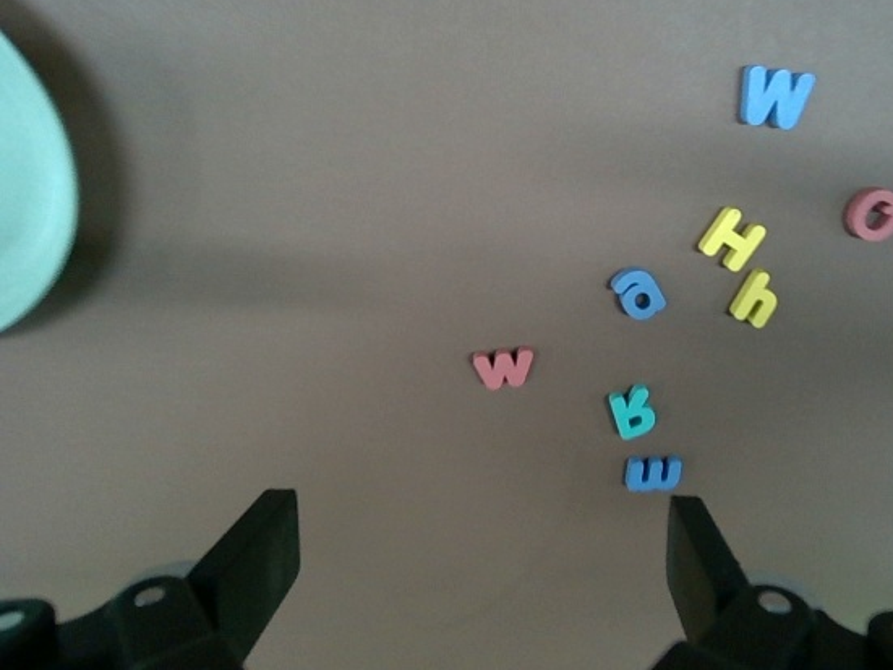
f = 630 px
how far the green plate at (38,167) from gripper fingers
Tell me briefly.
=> Something like 29.4 centimetres.
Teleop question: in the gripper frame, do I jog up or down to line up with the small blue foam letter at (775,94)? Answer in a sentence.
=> It's up in the gripper's frame.
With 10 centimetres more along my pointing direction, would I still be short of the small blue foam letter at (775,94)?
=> yes
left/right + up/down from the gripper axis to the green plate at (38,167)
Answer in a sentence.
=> The gripper should go 22.8 centimetres left and 10.8 centimetres up.
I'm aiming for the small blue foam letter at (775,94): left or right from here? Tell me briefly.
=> From what I can see, right.
